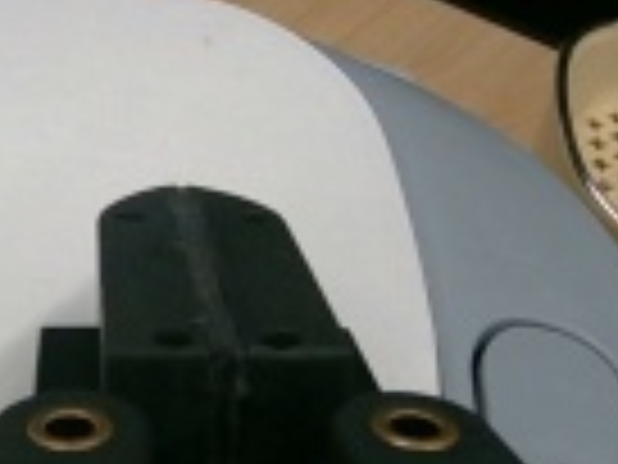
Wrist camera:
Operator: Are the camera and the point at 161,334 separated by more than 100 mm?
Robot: no
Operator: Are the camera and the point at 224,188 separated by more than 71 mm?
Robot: yes
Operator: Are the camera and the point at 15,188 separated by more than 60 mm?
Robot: yes
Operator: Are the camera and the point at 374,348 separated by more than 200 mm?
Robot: no
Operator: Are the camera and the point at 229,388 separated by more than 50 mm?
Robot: yes
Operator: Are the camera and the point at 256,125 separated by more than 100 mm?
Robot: yes
